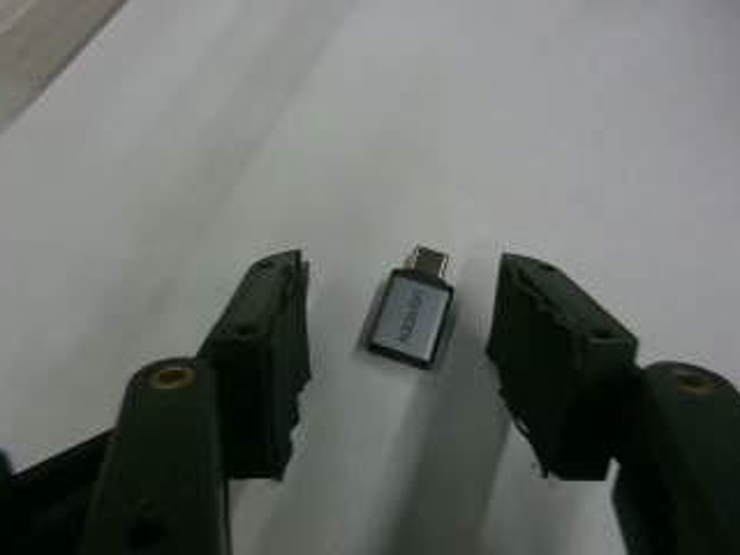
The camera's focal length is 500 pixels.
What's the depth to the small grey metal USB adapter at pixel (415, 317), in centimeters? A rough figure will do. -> Approx. 11 cm.
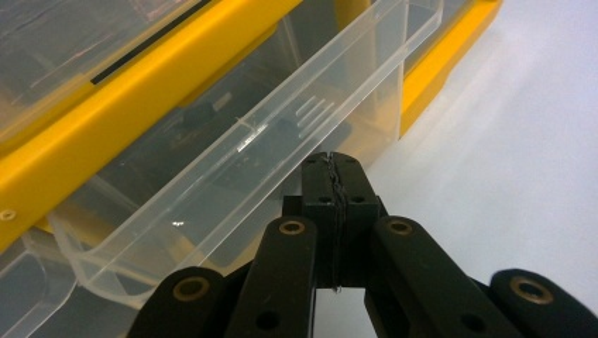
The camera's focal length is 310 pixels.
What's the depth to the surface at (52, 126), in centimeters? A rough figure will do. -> Approx. 6 cm.
